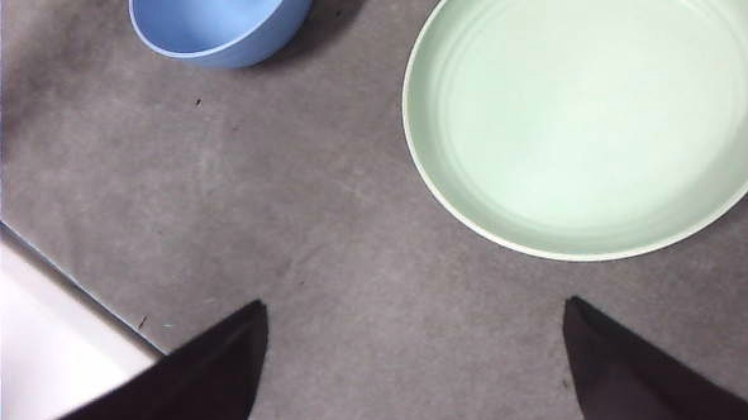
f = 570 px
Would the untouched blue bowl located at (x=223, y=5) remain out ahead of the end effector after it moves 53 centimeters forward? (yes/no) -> no
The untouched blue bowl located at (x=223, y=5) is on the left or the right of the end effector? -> left
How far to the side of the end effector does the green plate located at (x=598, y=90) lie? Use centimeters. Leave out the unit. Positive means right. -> 10.4
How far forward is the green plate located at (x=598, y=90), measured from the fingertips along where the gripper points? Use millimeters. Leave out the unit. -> 220
